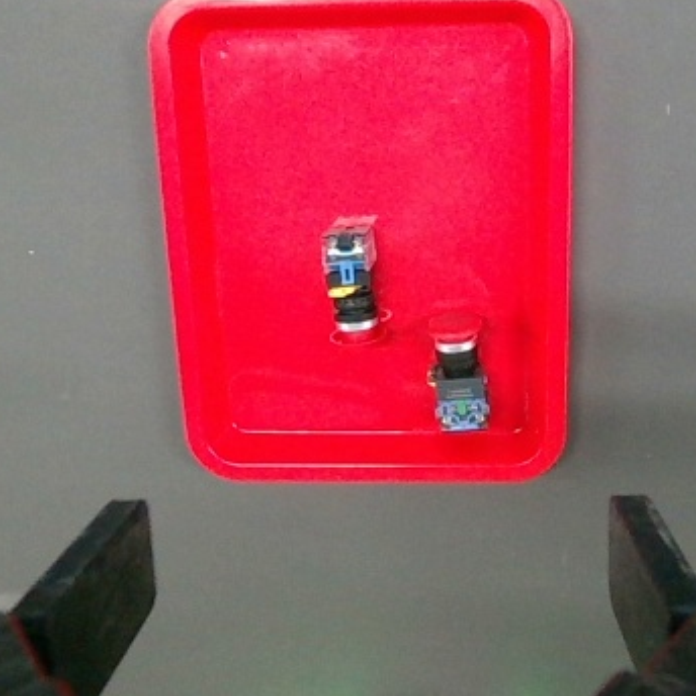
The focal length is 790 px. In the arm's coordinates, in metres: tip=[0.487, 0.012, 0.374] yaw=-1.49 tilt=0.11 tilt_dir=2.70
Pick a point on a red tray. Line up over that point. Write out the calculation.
Red tray: pixel (369, 104)
Going straight down, the gripper lands at: (449, 241)
Offset right in the picture ≈ -0.052 m
Offset up in the picture ≈ 0.093 m
Picture right, in the arm's axes = (cos(yaw), sin(yaw)) = (cos(-1.49), sin(-1.49)) = (0.081, -0.997)
Picture up, in the arm's axes = (-sin(yaw), cos(yaw)) = (0.997, 0.081)
Move = offset right * picture right + offset up * picture up = -0.052 * (0.081, -0.997) + 0.093 * (0.997, 0.081) = (0.089, 0.059) m
Target = tip + move = (0.487, 0.012) + (0.089, 0.059) = (0.576, 0.071) m
Distance to move = sqrt(0.089^2 + 0.059^2) = 0.107 m
Already lined up (within 0.02 m)? 0.107 >= 0.02, so no
